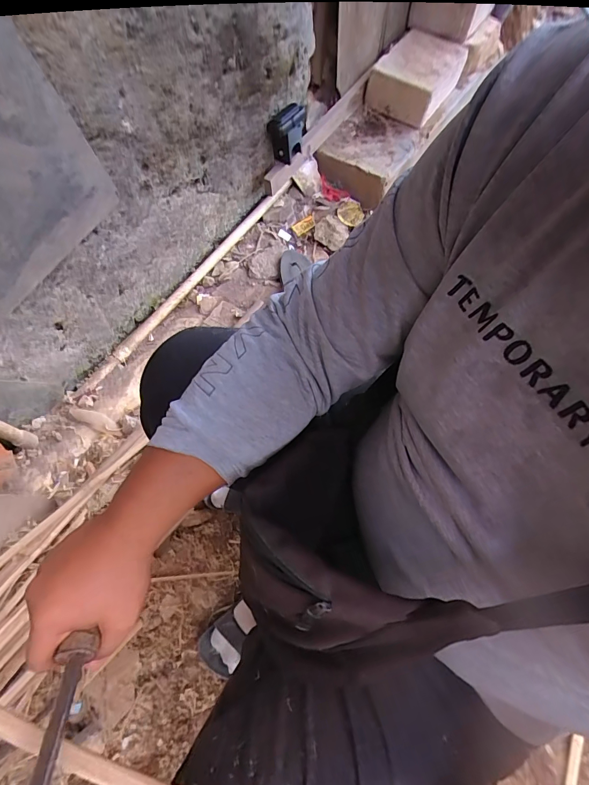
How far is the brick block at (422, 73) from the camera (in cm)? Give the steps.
Opposite edges: (432, 35), (396, 121)
Actual size ≈ 30.4 cm
Size in pixels = √((432 - 396)² + (121 - 35)²) = 93 px
Focal length ≈ 370 px
Distance from the camera = focal length × actual size / size in pixels = 370 × 30.4 / 93 = 120.9 cm
